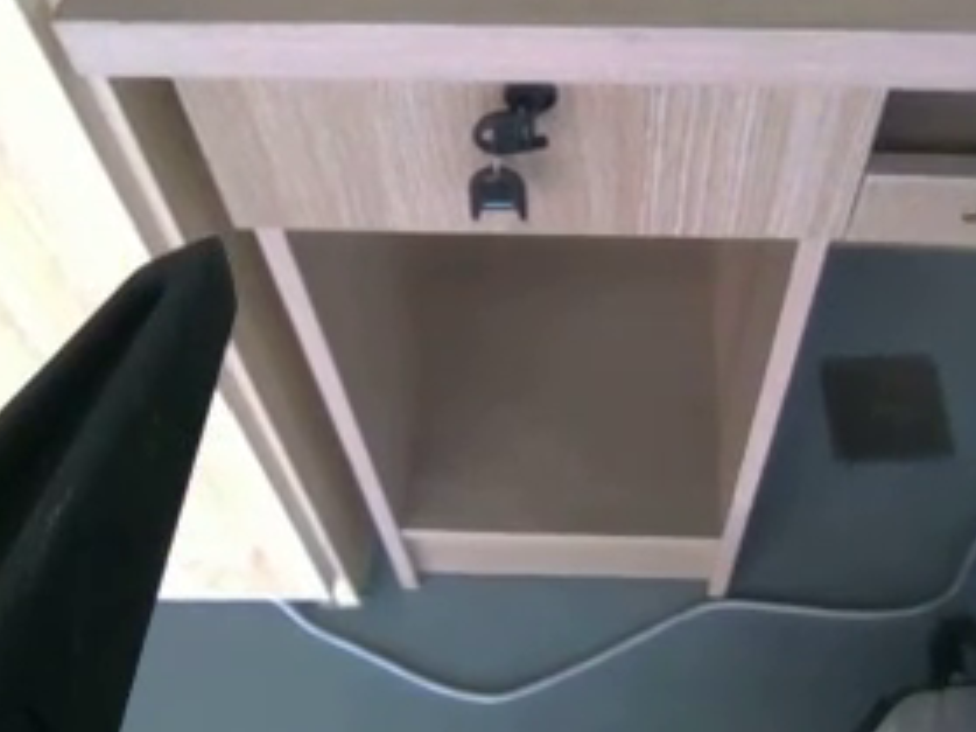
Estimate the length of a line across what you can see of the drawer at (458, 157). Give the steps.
Real span ~ 29.7 cm
Endpoints: (207, 155), (861, 162)
Span in pixels = sqrt((861 - 207)**2 + (162 - 155)**2) = 654 px
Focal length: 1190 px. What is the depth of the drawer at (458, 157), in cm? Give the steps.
Distance from the camera = focal length * real span / span in pixels = 1190 * 29.7 / 654 = 54.0 cm
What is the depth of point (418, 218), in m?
0.576
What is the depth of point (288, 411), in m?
0.780
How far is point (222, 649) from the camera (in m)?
1.071
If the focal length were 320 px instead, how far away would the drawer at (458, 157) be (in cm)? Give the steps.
Distance from the camera = focal length * real span / span in pixels = 320 * 29.7 / 654 = 14.5 cm
